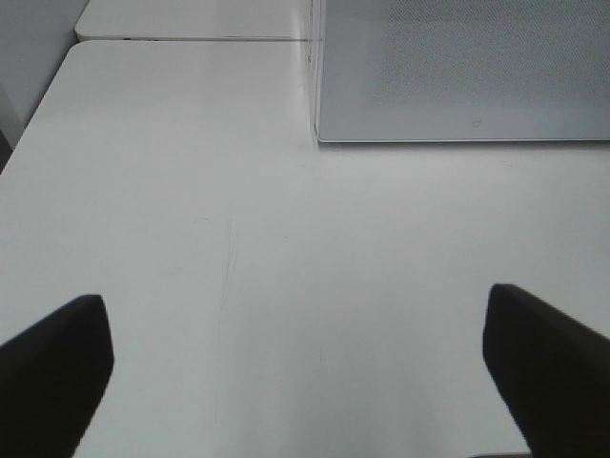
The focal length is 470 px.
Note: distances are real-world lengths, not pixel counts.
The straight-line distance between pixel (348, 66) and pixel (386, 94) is 6 cm.
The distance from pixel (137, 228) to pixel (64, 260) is 7 cm.
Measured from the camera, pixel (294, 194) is 51 cm away.
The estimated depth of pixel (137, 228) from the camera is 47 cm.
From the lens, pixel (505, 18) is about 43 cm away.
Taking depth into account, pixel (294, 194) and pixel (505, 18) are 26 cm apart.
